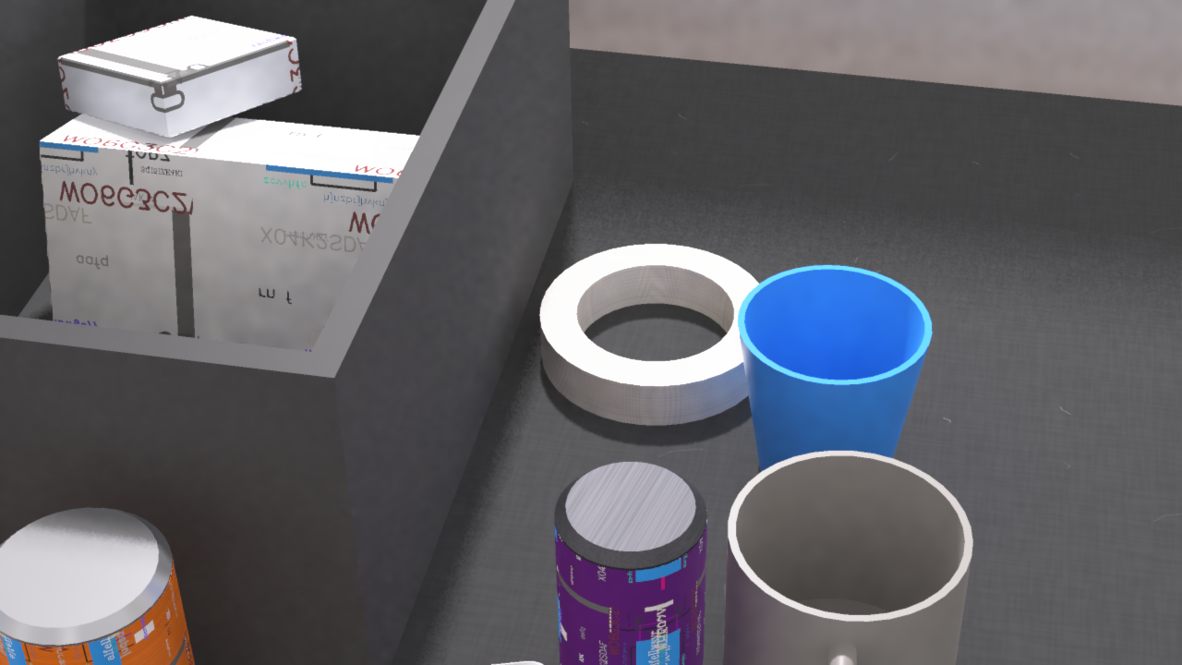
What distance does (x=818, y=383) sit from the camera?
0.807 m

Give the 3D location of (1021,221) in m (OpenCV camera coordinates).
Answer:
(0.228, -0.059, 1.036)

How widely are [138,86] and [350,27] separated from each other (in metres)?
0.150

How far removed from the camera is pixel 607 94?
114.3 cm

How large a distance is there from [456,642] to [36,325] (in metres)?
0.221

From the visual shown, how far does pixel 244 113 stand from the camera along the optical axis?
1075 millimetres

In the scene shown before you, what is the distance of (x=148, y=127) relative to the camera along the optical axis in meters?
0.918

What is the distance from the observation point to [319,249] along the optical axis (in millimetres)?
900

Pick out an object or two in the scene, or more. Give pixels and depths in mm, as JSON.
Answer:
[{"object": "cup", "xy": [830, 344], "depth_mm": 887}]

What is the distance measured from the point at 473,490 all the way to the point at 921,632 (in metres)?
0.244

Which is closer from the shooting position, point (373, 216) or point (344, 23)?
point (373, 216)

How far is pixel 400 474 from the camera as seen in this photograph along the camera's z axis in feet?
2.556

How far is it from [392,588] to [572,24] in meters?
0.558

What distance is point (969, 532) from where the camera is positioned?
73.4 centimetres

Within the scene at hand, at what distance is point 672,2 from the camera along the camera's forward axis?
1.228 meters

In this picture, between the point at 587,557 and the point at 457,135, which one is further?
the point at 457,135

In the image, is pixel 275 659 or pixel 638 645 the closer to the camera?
pixel 638 645

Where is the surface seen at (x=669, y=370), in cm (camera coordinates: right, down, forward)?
(3.7, 1.8, 90.6)
